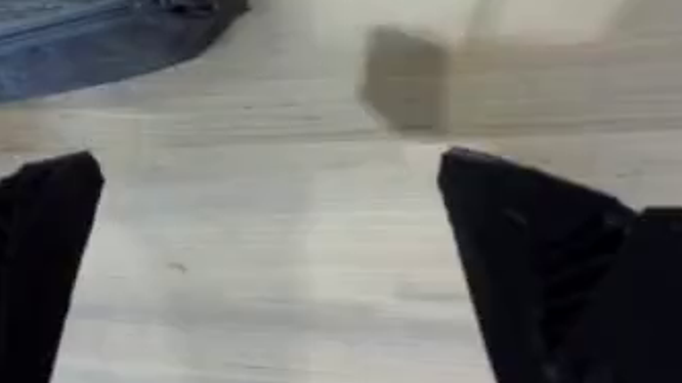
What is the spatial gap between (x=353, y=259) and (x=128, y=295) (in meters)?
0.154

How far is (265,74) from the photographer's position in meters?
0.409

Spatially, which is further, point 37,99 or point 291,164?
point 37,99

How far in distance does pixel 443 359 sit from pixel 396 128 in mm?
130

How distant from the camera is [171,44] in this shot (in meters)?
0.381

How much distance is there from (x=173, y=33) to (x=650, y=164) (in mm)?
241

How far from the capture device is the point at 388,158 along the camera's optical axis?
404mm

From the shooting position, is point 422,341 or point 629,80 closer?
point 629,80

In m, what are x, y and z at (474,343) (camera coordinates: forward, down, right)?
(0.419, 0.080, 0.070)

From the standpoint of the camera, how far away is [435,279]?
0.415 meters

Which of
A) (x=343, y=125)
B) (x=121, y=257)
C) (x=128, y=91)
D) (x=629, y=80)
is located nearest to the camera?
(x=629, y=80)

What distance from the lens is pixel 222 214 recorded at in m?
0.440

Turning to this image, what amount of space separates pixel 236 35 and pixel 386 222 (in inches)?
5.17

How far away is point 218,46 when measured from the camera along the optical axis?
41.2 cm

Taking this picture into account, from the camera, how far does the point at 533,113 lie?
0.377m

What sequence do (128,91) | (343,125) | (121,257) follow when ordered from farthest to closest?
1. (121,257)
2. (128,91)
3. (343,125)

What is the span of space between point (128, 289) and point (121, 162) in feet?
0.273

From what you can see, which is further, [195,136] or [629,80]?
[195,136]

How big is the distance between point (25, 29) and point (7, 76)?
0.157 ft

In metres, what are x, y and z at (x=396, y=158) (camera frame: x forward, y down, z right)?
(0.403, -0.018, 0.029)

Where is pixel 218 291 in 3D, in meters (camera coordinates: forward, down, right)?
(0.455, 0.060, -0.075)

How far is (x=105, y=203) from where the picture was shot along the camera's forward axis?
461 mm

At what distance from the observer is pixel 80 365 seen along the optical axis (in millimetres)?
501
